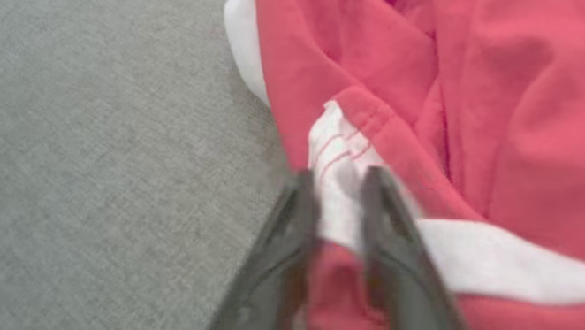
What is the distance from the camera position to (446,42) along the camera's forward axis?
0.391 ft

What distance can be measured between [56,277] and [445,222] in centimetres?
11.6

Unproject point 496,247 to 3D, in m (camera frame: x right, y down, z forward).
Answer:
(0.041, 0.017, 0.084)

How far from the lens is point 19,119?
18.5 centimetres

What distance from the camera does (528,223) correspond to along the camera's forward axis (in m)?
0.09

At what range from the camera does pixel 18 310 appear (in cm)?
13.5

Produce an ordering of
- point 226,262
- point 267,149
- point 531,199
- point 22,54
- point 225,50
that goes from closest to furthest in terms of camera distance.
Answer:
point 531,199 → point 226,262 → point 267,149 → point 225,50 → point 22,54

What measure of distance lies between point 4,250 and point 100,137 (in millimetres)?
48

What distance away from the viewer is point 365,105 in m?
0.12

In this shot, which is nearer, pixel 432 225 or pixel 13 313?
pixel 432 225

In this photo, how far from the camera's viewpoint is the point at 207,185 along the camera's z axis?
0.475ft

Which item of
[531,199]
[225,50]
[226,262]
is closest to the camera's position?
[531,199]

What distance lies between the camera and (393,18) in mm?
134

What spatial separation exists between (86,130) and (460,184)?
13.9cm

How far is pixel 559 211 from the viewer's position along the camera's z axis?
8.4cm

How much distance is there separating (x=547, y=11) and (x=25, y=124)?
191 millimetres

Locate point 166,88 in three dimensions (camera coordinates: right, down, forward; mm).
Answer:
(-50, -31, 179)

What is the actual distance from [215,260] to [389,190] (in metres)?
0.06

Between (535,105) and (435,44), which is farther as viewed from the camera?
(435,44)

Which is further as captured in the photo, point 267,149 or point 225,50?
point 225,50

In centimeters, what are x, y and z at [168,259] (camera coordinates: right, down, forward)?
(-3.6, 2.8, 13.3)

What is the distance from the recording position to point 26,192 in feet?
0.53

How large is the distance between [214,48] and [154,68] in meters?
0.03
